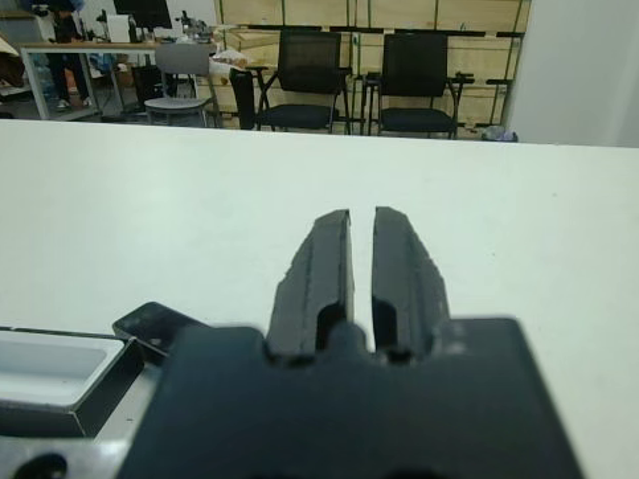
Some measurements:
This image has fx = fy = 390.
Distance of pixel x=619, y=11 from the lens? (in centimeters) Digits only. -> 172
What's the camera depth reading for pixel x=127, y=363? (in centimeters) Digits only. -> 21
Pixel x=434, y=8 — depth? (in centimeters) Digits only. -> 253
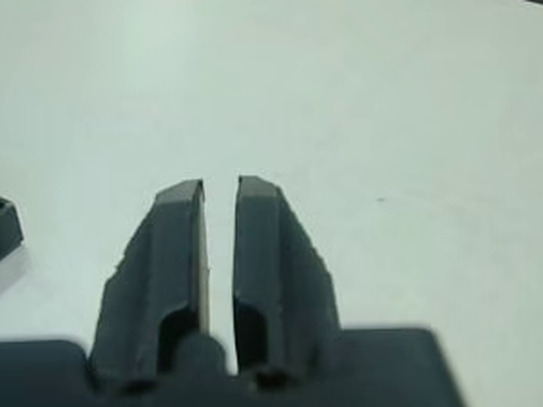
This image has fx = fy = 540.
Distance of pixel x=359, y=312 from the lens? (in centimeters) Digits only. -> 21
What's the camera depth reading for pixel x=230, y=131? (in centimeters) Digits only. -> 29
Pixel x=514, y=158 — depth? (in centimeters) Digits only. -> 30
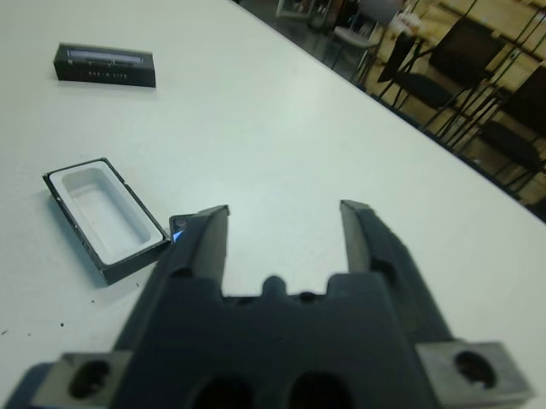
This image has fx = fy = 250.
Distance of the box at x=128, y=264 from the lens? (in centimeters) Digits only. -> 18
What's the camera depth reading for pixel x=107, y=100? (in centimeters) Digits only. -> 30
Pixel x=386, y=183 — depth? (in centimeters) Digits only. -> 37
